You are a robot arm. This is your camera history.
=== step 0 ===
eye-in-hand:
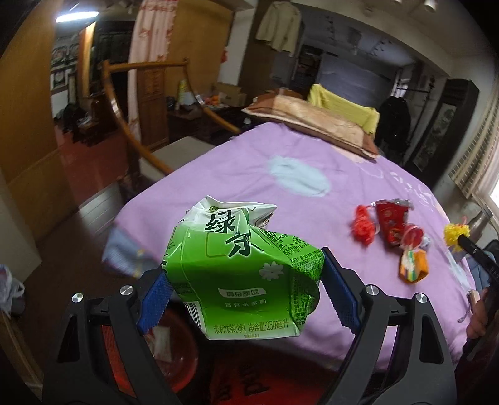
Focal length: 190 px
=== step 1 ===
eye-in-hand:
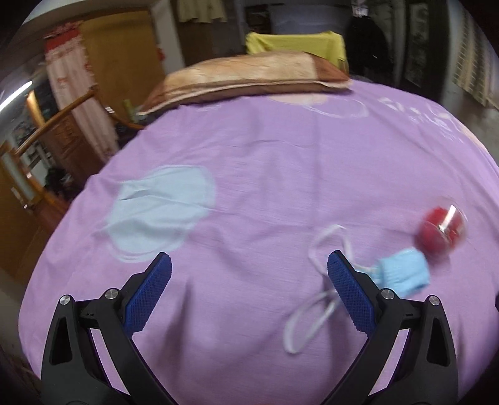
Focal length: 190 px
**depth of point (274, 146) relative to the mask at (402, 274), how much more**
Point (274, 146) is 164 millimeters farther back.

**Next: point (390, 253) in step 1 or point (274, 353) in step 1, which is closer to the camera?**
The nearer one is point (274, 353) in step 1.

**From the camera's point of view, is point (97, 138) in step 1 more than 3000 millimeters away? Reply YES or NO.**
NO.

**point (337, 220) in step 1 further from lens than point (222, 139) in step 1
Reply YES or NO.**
NO.

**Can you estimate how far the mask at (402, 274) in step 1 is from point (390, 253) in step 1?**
Roughly 45 millimeters in a straight line.

